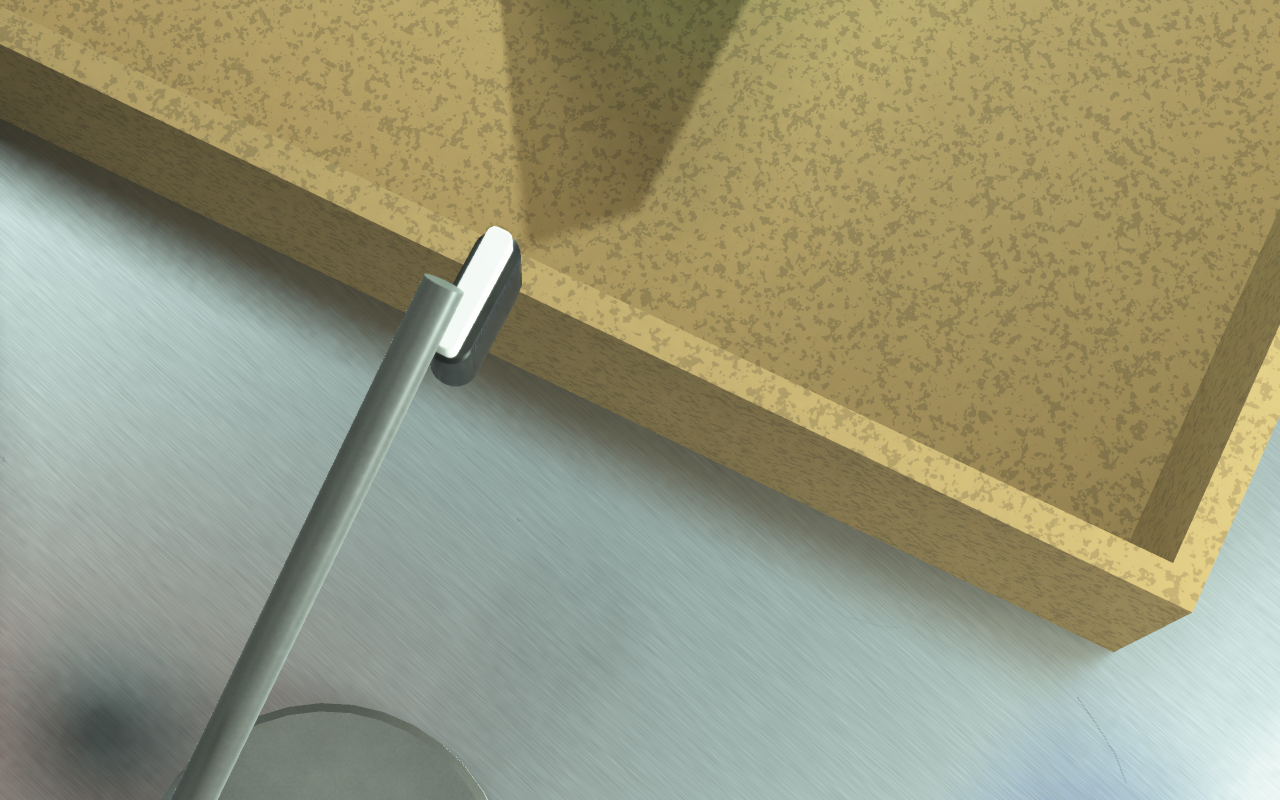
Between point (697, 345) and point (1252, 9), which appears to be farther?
point (1252, 9)

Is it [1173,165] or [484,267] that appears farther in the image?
[1173,165]

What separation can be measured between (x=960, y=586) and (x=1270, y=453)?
119 mm

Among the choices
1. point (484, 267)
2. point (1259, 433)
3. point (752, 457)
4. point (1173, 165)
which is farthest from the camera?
point (1173, 165)

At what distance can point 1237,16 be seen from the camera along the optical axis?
2.831 feet

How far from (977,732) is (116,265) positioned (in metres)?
0.342

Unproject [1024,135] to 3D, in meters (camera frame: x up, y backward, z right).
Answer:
(0.094, -0.854, 0.137)

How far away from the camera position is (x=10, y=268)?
0.848 m

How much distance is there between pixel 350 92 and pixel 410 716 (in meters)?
0.223

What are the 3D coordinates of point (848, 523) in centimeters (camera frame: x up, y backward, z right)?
(-4.3, -82.6, 7.2)

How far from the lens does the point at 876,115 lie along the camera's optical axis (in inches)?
33.68

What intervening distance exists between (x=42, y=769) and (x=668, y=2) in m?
0.347

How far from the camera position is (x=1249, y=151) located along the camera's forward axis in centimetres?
85.3

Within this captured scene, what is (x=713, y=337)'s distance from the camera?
0.839m

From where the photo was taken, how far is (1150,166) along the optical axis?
0.852 m

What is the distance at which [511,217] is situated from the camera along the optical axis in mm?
848

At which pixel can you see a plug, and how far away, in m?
(479, 306), 0.510 m

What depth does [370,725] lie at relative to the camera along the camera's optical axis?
2.629 feet
